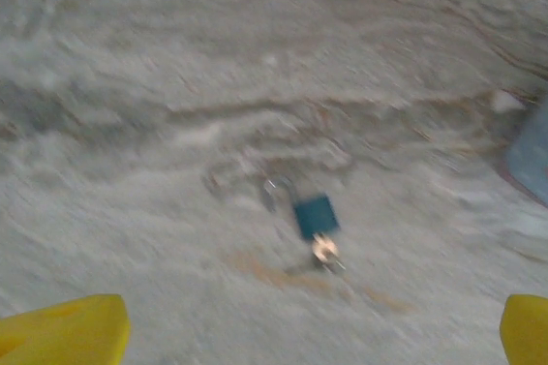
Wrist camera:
<question>to reach the thin silvery shackle at (273,185) do the jaws go right? Yes or no?</question>
<answer>no</answer>
<question>How far ahead along the tool axis is the padlock at (315,215) from the TCP? Roughly is fine.</question>
<answer>~0.14 meters</answer>
<question>Advance the TCP 0.4 meters along its approach direction: would it remain short of the thin silvery shackle at (273,185)? Yes or no?</question>
<answer>no</answer>
